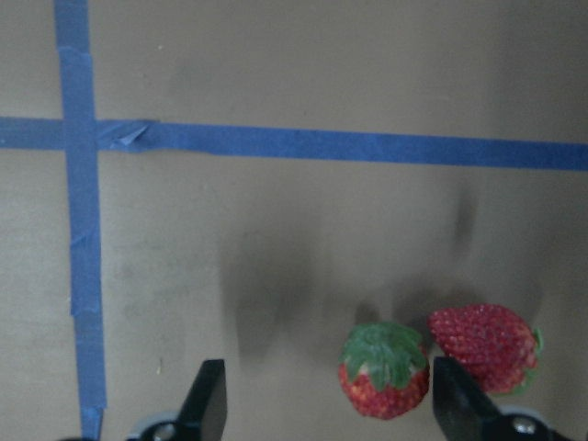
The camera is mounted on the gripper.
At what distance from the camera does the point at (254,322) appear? 6.2 inches
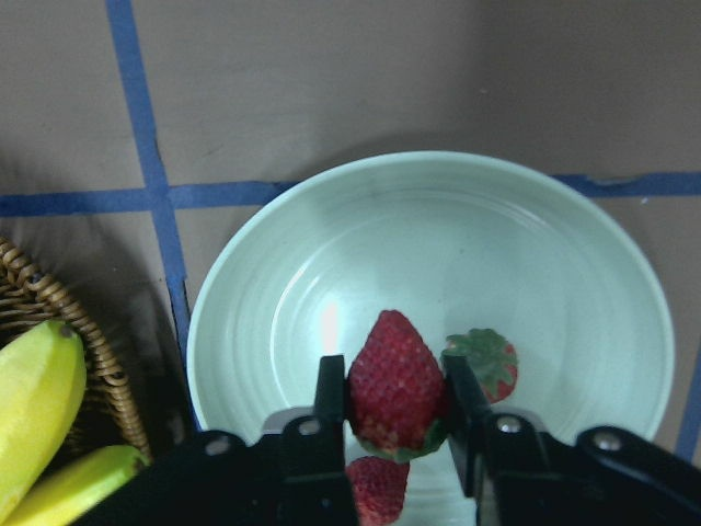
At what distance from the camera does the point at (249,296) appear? 8.3 inches
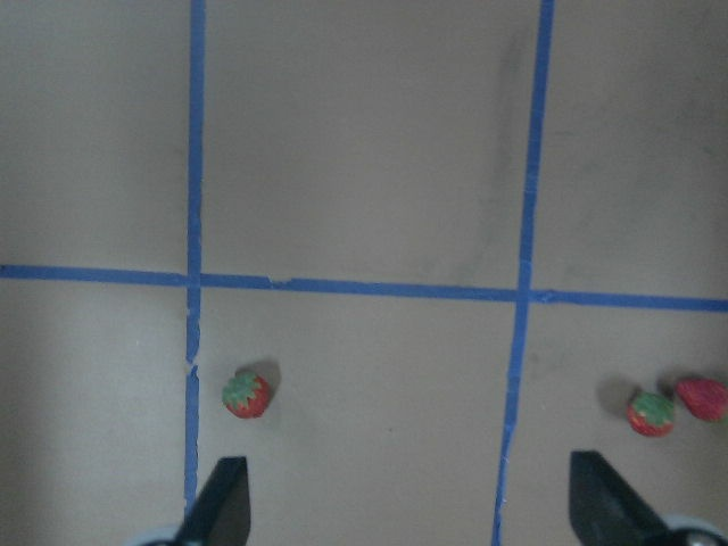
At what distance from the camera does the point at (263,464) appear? 15.8 inches
